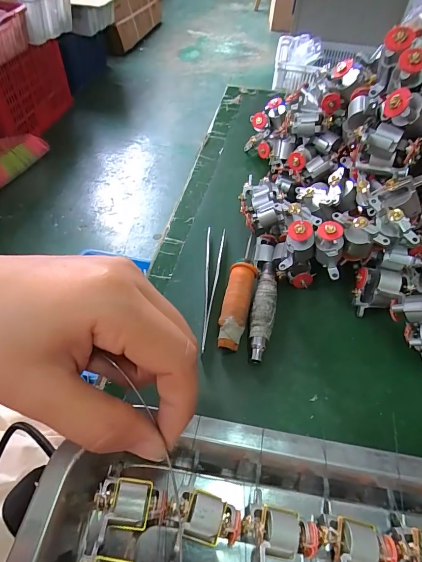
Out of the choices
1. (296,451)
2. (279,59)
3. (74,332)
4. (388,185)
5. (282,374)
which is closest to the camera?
(74,332)

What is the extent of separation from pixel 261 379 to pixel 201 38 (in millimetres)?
2622

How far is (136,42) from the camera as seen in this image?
2.411m

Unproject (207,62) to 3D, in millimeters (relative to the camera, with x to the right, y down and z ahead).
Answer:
(-23, -1334, 2141)

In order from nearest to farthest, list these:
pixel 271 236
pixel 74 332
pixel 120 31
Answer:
pixel 74 332, pixel 271 236, pixel 120 31

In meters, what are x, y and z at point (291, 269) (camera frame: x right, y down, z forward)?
(0.058, -0.008, 0.253)

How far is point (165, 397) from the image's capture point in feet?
0.442

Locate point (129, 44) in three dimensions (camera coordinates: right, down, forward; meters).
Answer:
(-0.564, -1.642, 2.433)

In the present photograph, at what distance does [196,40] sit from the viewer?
7.388 ft

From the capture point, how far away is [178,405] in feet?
0.446

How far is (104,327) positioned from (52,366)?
0.023 metres

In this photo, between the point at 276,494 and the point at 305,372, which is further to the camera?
the point at 305,372

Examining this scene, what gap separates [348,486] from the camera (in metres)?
0.190

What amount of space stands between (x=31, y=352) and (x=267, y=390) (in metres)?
0.140

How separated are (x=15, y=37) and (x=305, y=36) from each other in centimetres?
126.9

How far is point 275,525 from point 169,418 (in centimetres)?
7.5

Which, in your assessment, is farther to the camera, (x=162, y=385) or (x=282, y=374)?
(x=282, y=374)

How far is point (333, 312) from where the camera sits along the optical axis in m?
0.251

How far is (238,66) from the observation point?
223.4 cm

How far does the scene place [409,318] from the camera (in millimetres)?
208

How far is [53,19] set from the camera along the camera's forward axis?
174.8 centimetres

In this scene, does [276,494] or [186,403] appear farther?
[276,494]

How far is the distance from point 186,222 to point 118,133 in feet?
5.591
